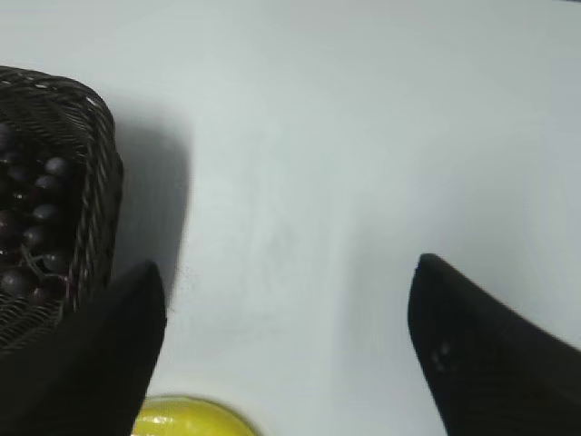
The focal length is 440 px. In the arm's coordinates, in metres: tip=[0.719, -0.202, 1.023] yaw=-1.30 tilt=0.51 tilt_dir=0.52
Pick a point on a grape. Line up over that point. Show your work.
Grape: at (19, 282)
Going straight down, the gripper lands at: (322, 253)
Offset right in the image ≈ -0.215 m
Offset up in the image ≈ -0.018 m
Image right, in the arm's axes = (cos(yaw), sin(yaw)) = (cos(-1.30), sin(-1.30)) = (0.267, -0.964)
Image up, in the arm's axes = (-sin(yaw), cos(yaw)) = (0.964, 0.267)
Move = offset right · image right + offset up · image up = -0.215 · (0.267, -0.964) + (-0.018) · (0.964, 0.267) = (-0.075, 0.202) m
New position = tip + move = (0.719, -0.202) + (-0.075, 0.202) = (0.644, 0.000) m
Distance to move = √((-0.075)² + 0.202²) = 0.215 m
Lined up before the move (within 0.02 m)? 0.215 ≥ 0.02, so no
